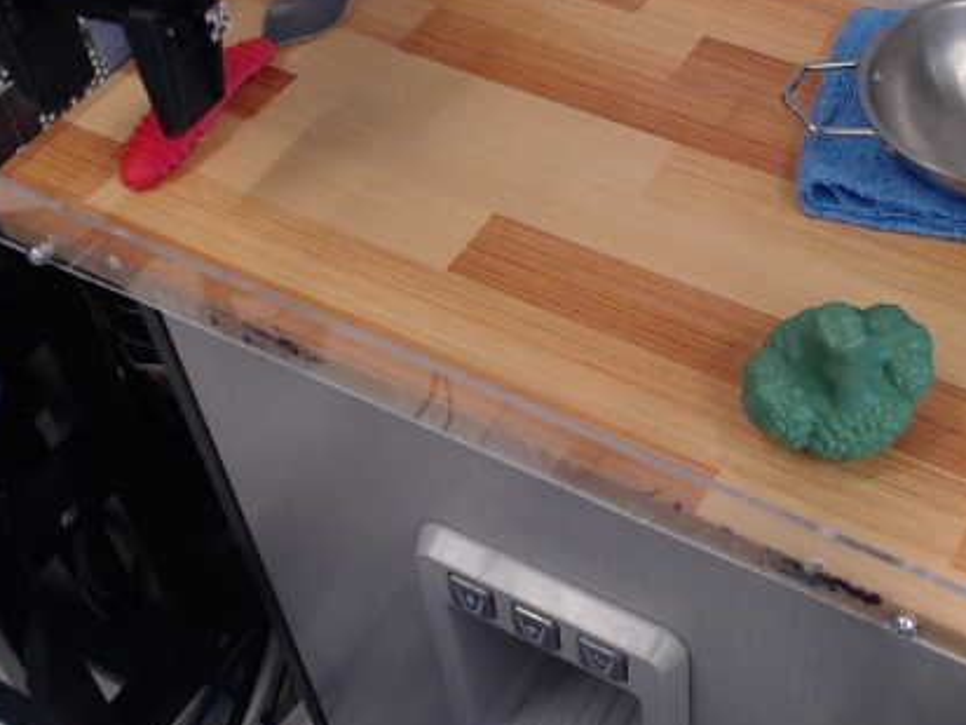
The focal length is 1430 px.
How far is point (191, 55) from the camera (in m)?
0.463
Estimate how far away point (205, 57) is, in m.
0.469
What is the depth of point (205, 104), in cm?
47.5
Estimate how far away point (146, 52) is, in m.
0.442
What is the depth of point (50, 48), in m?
0.484
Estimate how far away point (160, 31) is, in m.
0.435
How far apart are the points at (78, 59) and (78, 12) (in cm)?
4.3
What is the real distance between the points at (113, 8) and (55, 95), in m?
0.059
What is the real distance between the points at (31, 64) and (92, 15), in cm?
3.9
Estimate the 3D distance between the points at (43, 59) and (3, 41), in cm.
1.6
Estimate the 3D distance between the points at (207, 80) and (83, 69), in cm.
5.9
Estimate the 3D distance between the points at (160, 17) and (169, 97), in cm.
2.9
